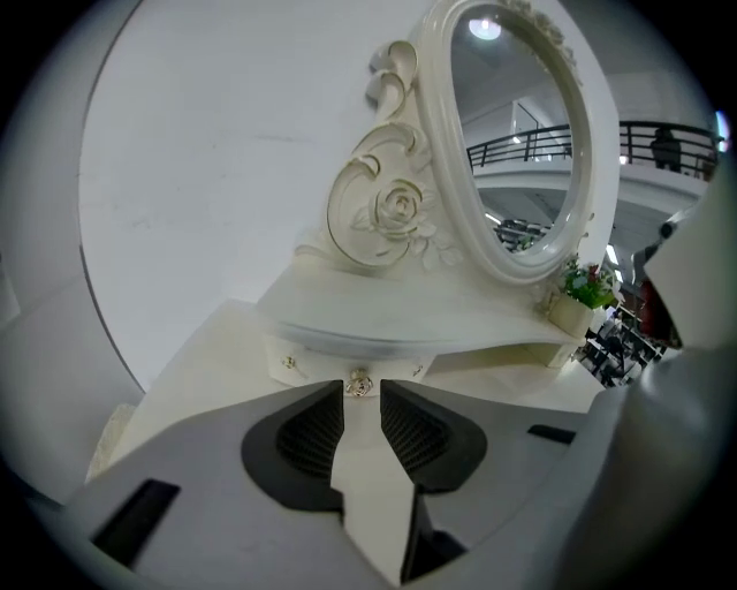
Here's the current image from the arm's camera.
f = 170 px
For this image, determine the depth of pixel [329, 237].
(A) 20.6cm (B) 10.5cm
A
For this image, determine the depth of pixel [288, 218].
(A) 32.9cm (B) 54.0cm (C) 20.0cm (D) 12.2cm
C
For this image, determine the depth of pixel [266, 175].
(A) 17.4cm (B) 8.9cm (C) 2.3cm (D) 4.5cm
A
For this image, determine the depth of pixel [234, 334].
(A) 34.8cm (B) 21.2cm
B
